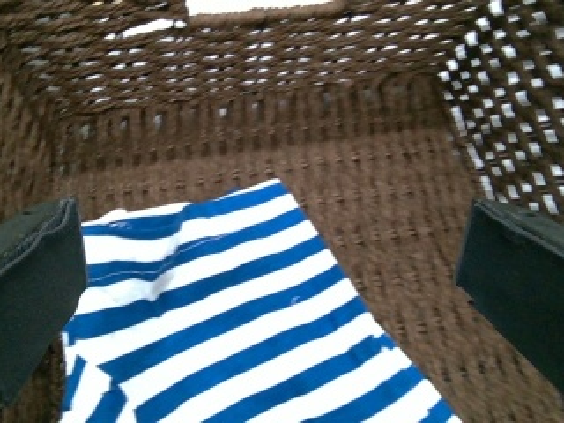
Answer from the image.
What's the z-distance of the cloth at pixel <226, 325> from the camera? Use inches. Format: JSON

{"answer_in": 6.8}

distance camera the surface at <452, 267>
Use inches. Format: JSON

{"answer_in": 8.9}

Which is closer to the camera if you compare the surface at <182, 23> and the surface at <140, 157>? Format: JSON

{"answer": "surface at <182, 23>"}

i need the depth for the surface at <53, 240>
Use inches. Format: JSON

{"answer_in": 2.9}

Give the depth of the surface at <413, 57> relative to the camera. Use inches. Format: JSON

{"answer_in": 9.8}

Camera-to-surface at <208, 155> range? Use inches. Format: JSON

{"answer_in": 9.1}

Let me know the depth of the surface at <201, 154>. Use inches. Format: JSON

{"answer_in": 9.1}

Kindly provide the distance between the surface at <182, 23> and the cloth at pixel <226, 325>. Use inches. Format: JSON

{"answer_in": 5.8}

